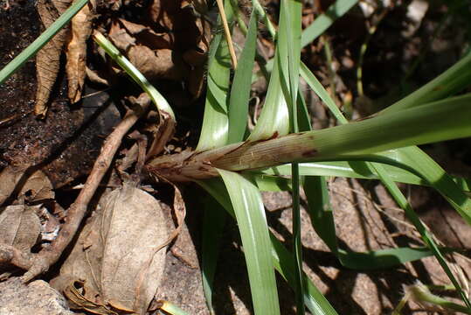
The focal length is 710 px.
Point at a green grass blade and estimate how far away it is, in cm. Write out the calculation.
Position in the image: (243, 86)
Endpoints: (232, 142), (253, 10)
Apparent size = √((253 - 232)² + (142 - 10)²) = 134 px
True size ≈ 5.0 cm
Distance from the camera = focal length × true size / apparent size = 710 × 5.0 / 134 = 26.5 cm
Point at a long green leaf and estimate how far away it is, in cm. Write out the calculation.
Position in the image: (348, 173)
Endpoints: (253, 171), (470, 180)
Apparent size = √((470 - 253)² + (180 - 171)²) = 217 px
True size ≈ 7.9 cm
Distance from the camera = focal length × true size / apparent size = 710 × 7.9 / 217 = 25.8 cm
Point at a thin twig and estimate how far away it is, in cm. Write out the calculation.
Position in the image: (85, 195)
Endpoints: (25, 281), (146, 99)
Apparent size = √((146 - 25)² + (281 - 99)²) = 219 px
True size ≈ 8.4 cm
Distance from the camera = focal length × true size / apparent size = 710 × 8.4 / 219 = 27.2 cm
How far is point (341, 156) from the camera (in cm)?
22.1
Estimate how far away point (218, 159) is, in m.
0.254
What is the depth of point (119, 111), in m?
0.299
